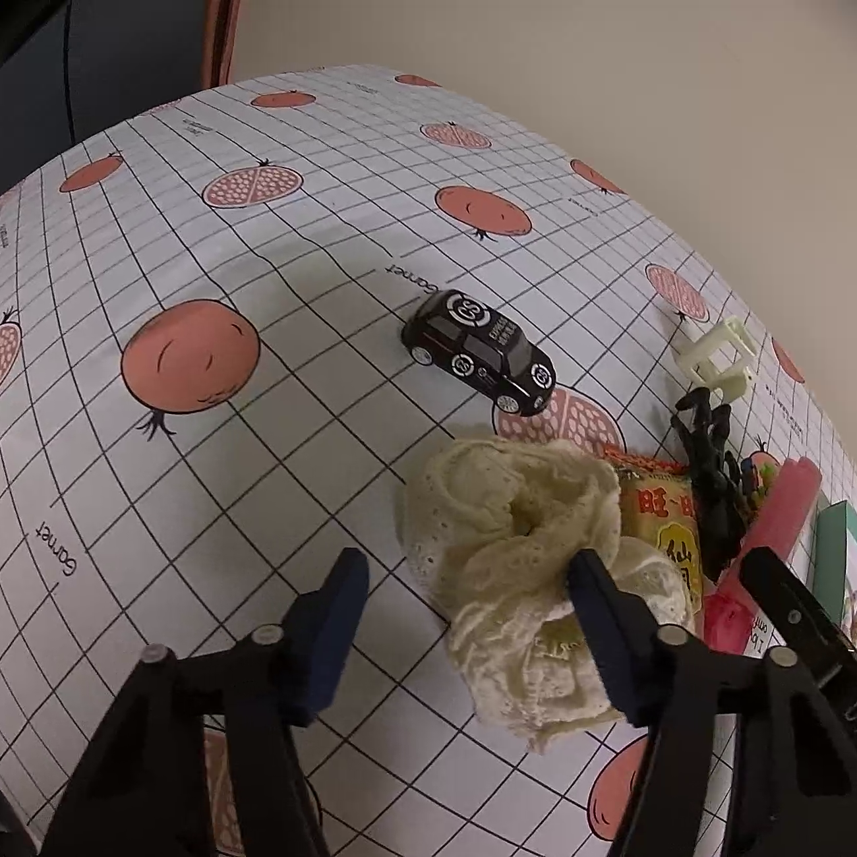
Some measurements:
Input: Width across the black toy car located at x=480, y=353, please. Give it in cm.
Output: 3.4cm
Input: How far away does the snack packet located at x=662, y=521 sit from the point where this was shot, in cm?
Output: 15.4cm
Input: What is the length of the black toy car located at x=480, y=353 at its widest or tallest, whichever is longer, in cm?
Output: 7.1cm
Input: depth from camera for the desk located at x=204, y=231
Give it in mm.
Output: 174mm
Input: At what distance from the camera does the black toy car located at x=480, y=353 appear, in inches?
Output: 6.4in
